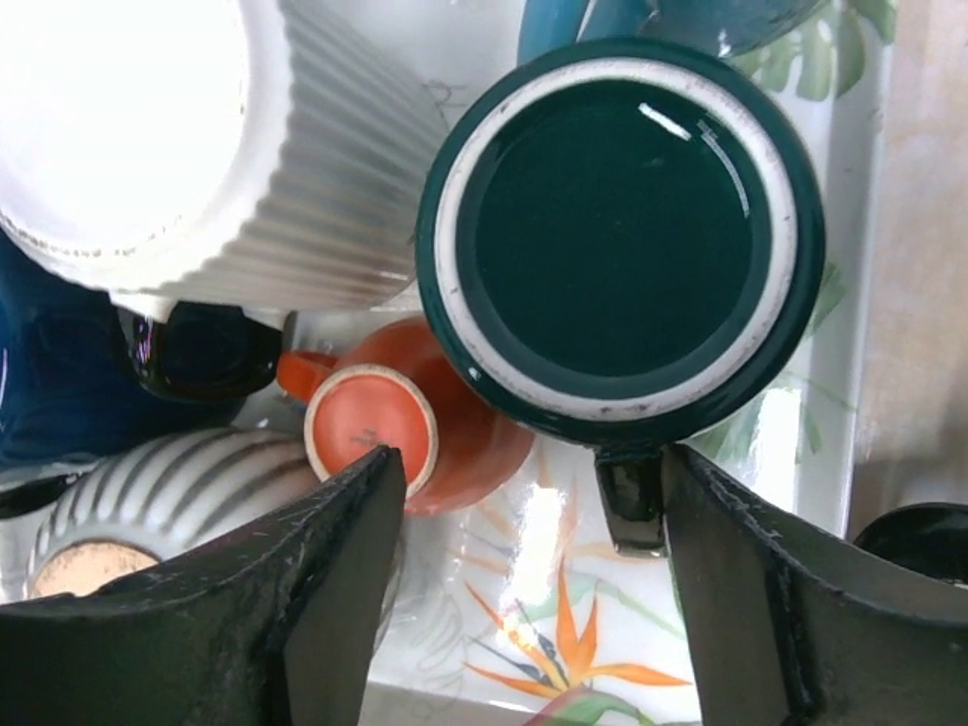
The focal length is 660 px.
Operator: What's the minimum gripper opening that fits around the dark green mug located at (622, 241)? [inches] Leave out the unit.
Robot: 3
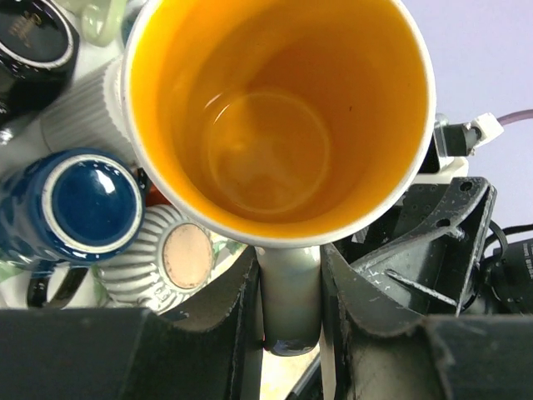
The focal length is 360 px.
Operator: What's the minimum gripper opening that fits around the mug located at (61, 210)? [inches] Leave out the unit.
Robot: 3
